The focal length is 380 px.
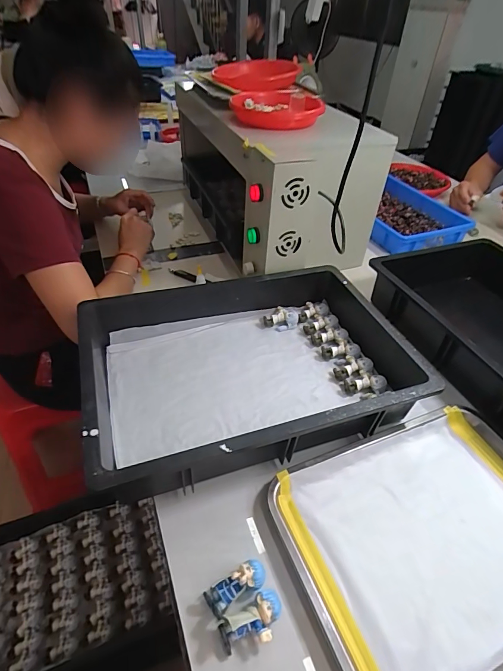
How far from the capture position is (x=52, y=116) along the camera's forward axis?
0.677 metres

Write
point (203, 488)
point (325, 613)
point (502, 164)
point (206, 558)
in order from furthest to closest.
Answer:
point (502, 164) > point (203, 488) > point (206, 558) > point (325, 613)

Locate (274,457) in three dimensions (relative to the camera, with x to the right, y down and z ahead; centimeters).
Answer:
(3.0, 16.1, 49.6)

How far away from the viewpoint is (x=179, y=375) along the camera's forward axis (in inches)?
23.25

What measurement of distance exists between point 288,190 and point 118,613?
86.3cm

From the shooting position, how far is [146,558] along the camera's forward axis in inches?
32.57

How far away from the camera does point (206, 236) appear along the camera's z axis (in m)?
0.950

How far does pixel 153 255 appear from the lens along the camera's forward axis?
85.6 cm

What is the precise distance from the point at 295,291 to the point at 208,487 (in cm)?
37.7

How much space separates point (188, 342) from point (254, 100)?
0.508 metres

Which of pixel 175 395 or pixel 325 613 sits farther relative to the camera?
pixel 175 395

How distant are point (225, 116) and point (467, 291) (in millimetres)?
635

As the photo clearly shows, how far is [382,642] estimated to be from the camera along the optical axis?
1.191 feet

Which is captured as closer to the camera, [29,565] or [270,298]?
[270,298]

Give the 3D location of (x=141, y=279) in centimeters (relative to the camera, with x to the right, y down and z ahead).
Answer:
(-23.8, -12.1, 81.6)

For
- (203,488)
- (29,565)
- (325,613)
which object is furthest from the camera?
(29,565)

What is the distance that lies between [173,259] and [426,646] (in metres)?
0.779

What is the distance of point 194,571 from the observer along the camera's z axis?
40.6 cm

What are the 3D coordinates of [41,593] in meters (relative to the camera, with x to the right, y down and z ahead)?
(-0.429, 0.527, 0.767)

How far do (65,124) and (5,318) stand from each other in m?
0.383

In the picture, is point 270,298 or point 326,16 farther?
point 326,16

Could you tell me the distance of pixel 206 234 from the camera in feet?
3.141

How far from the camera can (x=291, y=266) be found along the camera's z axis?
707 millimetres
